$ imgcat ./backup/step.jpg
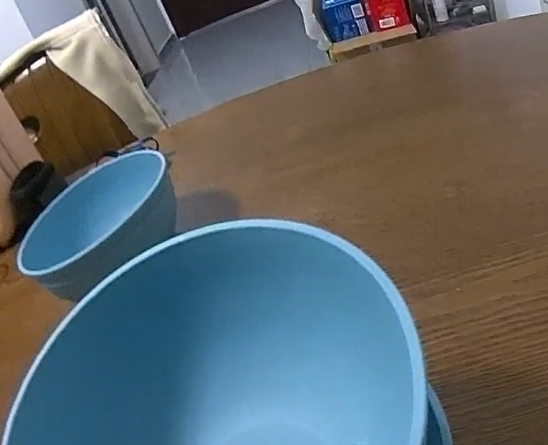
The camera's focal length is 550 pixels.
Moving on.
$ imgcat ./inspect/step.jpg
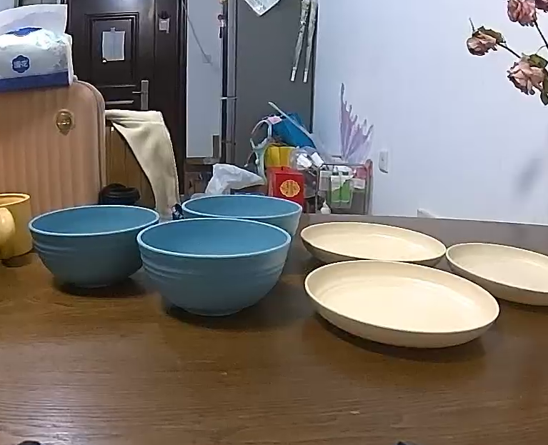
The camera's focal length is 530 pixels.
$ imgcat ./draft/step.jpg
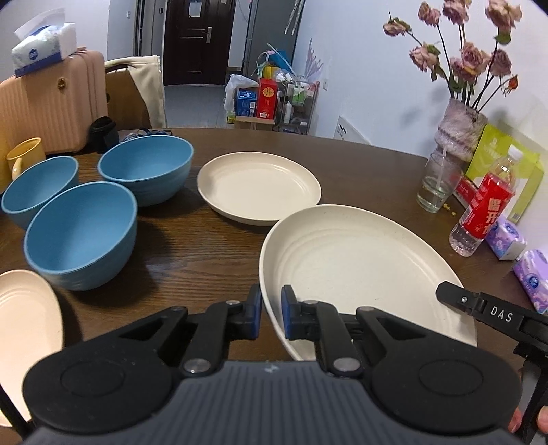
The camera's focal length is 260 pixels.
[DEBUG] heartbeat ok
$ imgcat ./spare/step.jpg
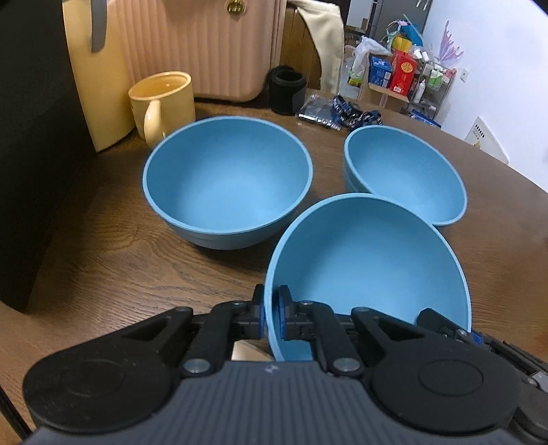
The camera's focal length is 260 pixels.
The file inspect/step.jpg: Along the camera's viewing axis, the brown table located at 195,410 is 35.5 cm out.
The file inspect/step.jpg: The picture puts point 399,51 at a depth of 218.6 cm.
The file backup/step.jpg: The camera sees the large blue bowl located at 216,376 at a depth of 20.8 cm.
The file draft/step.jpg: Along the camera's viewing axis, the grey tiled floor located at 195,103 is 330.0 cm out.
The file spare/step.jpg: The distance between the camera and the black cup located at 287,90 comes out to 36.5 cm.
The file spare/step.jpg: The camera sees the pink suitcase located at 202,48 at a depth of 32.2 cm.
